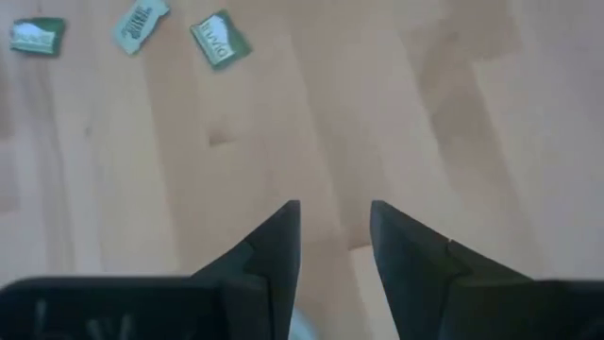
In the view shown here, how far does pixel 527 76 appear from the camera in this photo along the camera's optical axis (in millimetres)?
254

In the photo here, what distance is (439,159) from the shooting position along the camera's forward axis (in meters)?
0.249

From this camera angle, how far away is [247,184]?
10.26 inches

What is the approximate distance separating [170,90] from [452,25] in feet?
0.848

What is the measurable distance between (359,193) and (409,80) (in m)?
0.106

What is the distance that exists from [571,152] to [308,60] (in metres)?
0.226

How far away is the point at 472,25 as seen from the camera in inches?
10.43

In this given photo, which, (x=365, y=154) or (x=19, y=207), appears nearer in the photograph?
(x=365, y=154)

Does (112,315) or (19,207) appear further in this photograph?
(19,207)

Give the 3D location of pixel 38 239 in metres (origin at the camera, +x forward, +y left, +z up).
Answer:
(0.269, 0.234, -0.062)

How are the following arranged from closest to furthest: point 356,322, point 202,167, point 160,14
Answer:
point 356,322, point 202,167, point 160,14

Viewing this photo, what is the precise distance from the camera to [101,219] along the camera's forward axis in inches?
10.53

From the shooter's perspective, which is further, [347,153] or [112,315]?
[347,153]

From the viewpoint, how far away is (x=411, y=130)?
255 mm

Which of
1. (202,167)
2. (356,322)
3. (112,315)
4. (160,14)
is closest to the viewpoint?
(112,315)

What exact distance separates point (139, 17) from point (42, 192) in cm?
18.6

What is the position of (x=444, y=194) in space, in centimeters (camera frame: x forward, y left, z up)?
(24.5, -11.5, -2.0)

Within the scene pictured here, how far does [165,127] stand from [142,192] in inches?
2.40

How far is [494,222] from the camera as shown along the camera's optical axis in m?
0.237

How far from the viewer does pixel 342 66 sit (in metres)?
0.269

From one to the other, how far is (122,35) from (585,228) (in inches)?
16.95

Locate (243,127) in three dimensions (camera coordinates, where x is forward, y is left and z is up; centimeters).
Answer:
(26.9, 5.1, 3.7)

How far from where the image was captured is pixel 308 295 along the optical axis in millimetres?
242
